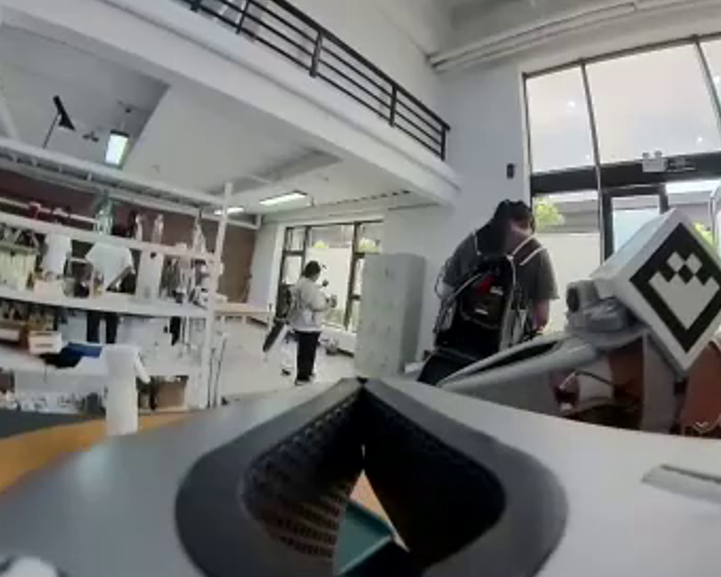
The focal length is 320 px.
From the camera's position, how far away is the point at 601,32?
2.863 metres

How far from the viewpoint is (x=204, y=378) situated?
218.5cm

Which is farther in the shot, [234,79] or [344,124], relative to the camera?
[344,124]

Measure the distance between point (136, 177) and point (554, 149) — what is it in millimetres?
4747

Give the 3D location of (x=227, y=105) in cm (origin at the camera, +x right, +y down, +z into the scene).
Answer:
(-106.5, -141.6, 214.8)

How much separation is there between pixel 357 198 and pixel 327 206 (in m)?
0.654

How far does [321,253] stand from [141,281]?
147.69 inches

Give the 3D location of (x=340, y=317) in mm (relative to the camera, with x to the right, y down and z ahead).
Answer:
(-387, 560, 6247)

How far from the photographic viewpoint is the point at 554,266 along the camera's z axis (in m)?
3.783

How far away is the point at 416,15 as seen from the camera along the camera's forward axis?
3668 millimetres

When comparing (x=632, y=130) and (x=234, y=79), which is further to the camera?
(x=632, y=130)

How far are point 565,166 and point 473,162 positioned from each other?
1.290 m

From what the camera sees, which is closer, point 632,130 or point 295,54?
point 295,54

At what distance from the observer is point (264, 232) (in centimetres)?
608.2

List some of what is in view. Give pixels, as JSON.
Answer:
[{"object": "teal box", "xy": [382, 556]}]

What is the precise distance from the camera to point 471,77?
14.054ft

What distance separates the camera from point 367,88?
11.543 feet

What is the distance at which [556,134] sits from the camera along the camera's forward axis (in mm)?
3685
